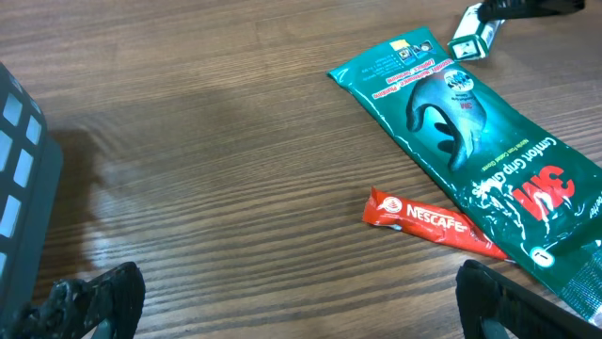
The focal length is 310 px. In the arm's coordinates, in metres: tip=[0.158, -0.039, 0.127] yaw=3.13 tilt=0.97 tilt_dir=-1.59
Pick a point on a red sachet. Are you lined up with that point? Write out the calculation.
Red sachet: at (444, 226)
Going straight down, the gripper lands at: (295, 313)
Error right in the image: about 0.118 m
Error up in the image: about 0.064 m
Image right, in the arm's axes = (cos(yaw), sin(yaw)) = (cos(3.13), sin(3.13)) = (-1.000, 0.012)
Image up, in the arm's axes = (-sin(yaw), cos(yaw)) = (-0.012, -1.000)
Move = error right * image right + error up * image up = 0.118 * (-1.000, 0.012) + 0.064 * (-0.012, -1.000) = (-0.119, -0.063) m
Target = tip + move = (0.158, -0.039) + (-0.119, -0.063) = (0.039, -0.102) m
Distance to move = sqrt((-0.119)^2 + (-0.063)^2) = 0.135 m
Lined up (within 0.02 m)? 0.135 >= 0.02, so no
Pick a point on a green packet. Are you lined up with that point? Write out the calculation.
Green packet: at (519, 180)
Going straight down, the gripper lands at: (295, 313)
Error right in the image: about 0.192 m
Error up in the image: about 0.105 m
Image right, in the arm's axes = (cos(yaw), sin(yaw)) = (cos(3.13), sin(3.13)) = (-1.000, 0.012)
Image up, in the arm's axes = (-sin(yaw), cos(yaw)) = (-0.012, -1.000)
Move = error right * image right + error up * image up = 0.192 * (-1.000, 0.012) + 0.105 * (-0.012, -1.000) = (-0.193, -0.103) m
Target = tip + move = (0.158, -0.039) + (-0.193, -0.103) = (-0.035, -0.142) m
Distance to move = sqrt((-0.193)^2 + (-0.103)^2) = 0.219 m
Lined up (within 0.02 m)? 0.219 >= 0.02, so no
